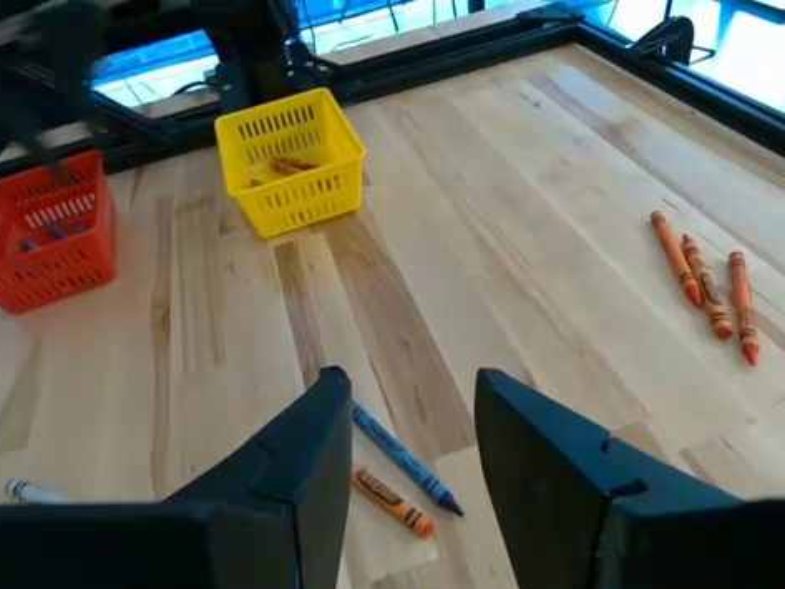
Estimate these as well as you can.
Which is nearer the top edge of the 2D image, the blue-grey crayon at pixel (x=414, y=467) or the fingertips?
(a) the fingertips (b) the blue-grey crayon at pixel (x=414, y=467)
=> a
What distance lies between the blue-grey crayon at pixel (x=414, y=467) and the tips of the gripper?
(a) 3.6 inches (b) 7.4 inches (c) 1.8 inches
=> b
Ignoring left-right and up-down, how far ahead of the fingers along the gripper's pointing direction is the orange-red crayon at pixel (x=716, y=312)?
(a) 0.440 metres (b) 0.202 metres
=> b
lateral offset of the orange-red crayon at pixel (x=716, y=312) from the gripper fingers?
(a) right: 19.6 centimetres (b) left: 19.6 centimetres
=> a
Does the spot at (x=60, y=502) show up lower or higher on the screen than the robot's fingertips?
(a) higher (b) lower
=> b
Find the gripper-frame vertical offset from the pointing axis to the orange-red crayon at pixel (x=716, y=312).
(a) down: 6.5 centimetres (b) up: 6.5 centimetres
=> a
